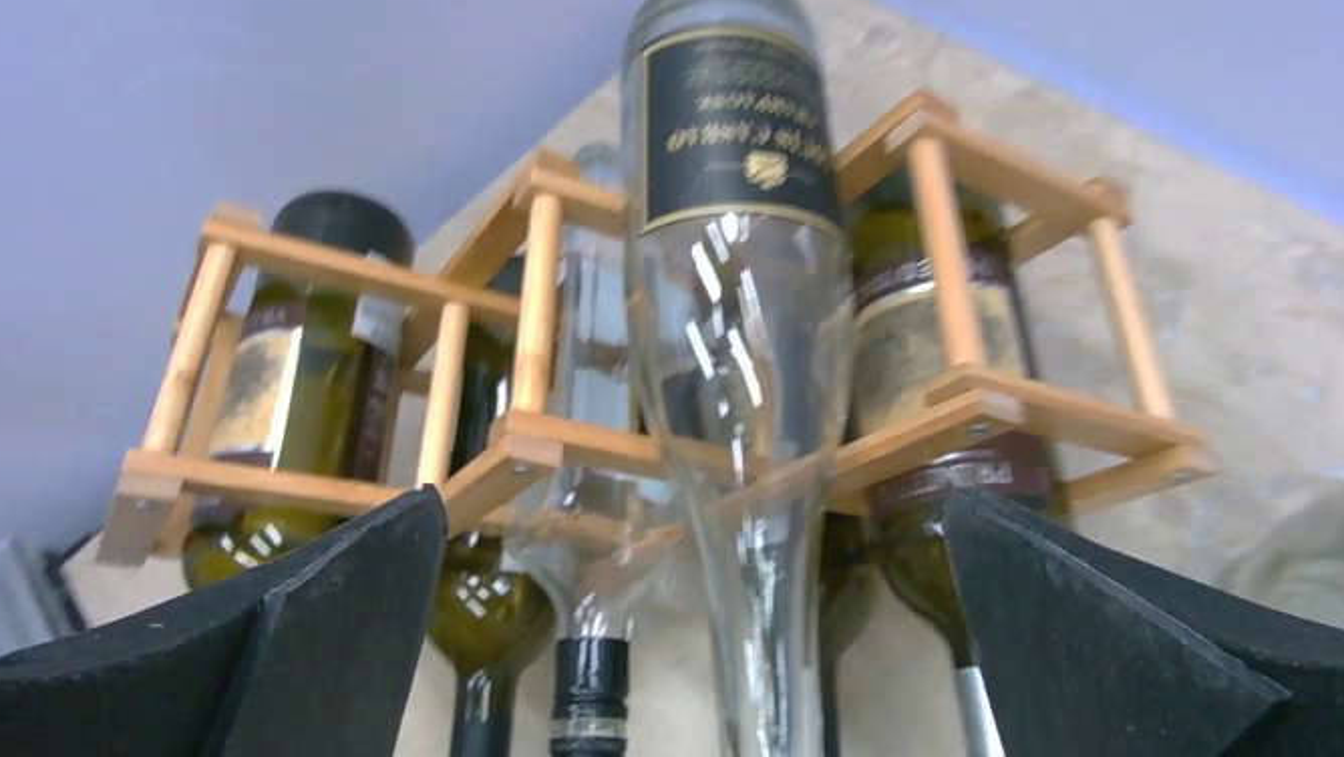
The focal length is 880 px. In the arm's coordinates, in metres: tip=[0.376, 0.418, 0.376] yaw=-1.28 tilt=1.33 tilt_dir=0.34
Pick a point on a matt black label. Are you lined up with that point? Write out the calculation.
Matt black label: at (731, 83)
Spot straight below the gripper: (793, 663)
Gap right in the picture ≈ -0.003 m
Gap up in the picture ≈ 0.182 m
Picture right, in the arm's axes = (cos(yaw), sin(yaw)) = (cos(-1.28), sin(-1.28)) = (0.287, -0.958)
Picture up, in the arm's axes = (-sin(yaw), cos(yaw)) = (0.958, 0.287)
Move = gap right × picture right + gap up × picture up = -0.003 × (0.287, -0.958) + 0.182 × (0.958, 0.287) = (0.173, 0.055) m
Goal = tip + move = (0.376, 0.418) + (0.173, 0.055) = (0.549, 0.473) m
Length of the move = √(0.173² + 0.055²) = 0.182 m
Lined up (within 0.02 m)? 0.182 ≥ 0.02, so no
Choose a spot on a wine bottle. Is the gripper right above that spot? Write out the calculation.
Wine bottle: at (737, 222)
Spot straight below the gripper: (793, 663)
Gap right in the picture ≈ -0.004 m
Gap up in the picture ≈ 0.129 m
Picture right, in the arm's axes = (cos(yaw), sin(yaw)) = (cos(-1.28), sin(-1.28)) = (0.287, -0.958)
Picture up, in the arm's axes = (-sin(yaw), cos(yaw)) = (0.958, 0.287)
Move = gap right × picture right + gap up × picture up = -0.004 × (0.287, -0.958) + 0.129 × (0.958, 0.287) = (0.122, 0.041) m
Goal = tip + move = (0.376, 0.418) + (0.122, 0.041) = (0.498, 0.459) m
Length of the move = √(0.122² + 0.041²) = 0.129 m
Lined up (within 0.02 m)? 0.129 ≥ 0.02, so no
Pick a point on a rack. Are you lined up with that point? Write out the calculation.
Rack: at (956, 158)
Spot straight below the gripper: (793, 663)
Gap right in the picture ≈ 0.076 m
Gap up in the picture ≈ 0.173 m
Picture right, in the arm's axes = (cos(yaw), sin(yaw)) = (cos(-1.28), sin(-1.28)) = (0.287, -0.958)
Picture up, in the arm's axes = (-sin(yaw), cos(yaw)) = (0.958, 0.287)
Move = gap right × picture right + gap up × picture up = 0.076 × (0.287, -0.958) + 0.173 × (0.958, 0.287) = (0.188, -0.023) m
Goal = tip + move = (0.376, 0.418) + (0.188, -0.023) = (0.564, 0.395) m
Length of the move = √(0.188² + (-0.023)²) = 0.189 m
Lined up (within 0.02 m)? 0.189 ≥ 0.02, so no
